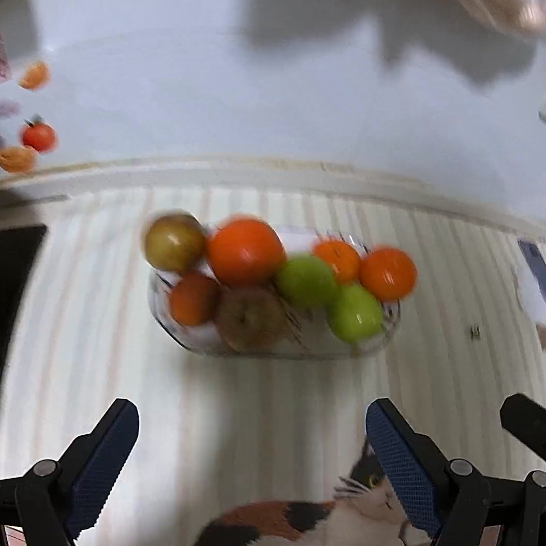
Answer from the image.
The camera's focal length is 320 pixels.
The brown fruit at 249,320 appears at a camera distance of 27.5 centimetres.
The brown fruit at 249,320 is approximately 6.4 centimetres in width.
